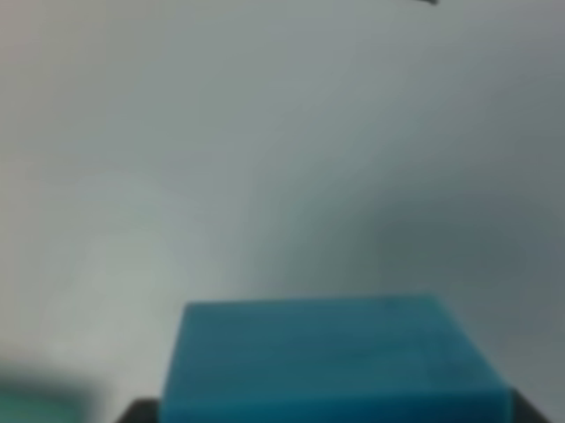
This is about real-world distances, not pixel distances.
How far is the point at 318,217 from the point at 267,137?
0.096 feet

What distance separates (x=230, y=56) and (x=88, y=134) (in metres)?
0.050

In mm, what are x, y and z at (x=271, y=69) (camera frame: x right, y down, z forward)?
(-3, -44, 262)

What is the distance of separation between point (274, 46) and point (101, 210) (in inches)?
2.89

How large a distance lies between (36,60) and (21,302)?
0.075m

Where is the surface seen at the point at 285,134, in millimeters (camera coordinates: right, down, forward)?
(1, -24, 262)

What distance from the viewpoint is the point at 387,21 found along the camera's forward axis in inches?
10.28

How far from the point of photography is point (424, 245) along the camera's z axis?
0.851 feet

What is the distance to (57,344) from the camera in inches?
10.39

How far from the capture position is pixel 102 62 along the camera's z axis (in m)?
0.264

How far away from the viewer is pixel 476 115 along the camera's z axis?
0.260 meters

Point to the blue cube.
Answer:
(329,422)

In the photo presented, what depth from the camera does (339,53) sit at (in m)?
0.262

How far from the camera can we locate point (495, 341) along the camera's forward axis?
25.8cm

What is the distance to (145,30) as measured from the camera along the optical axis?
264 millimetres
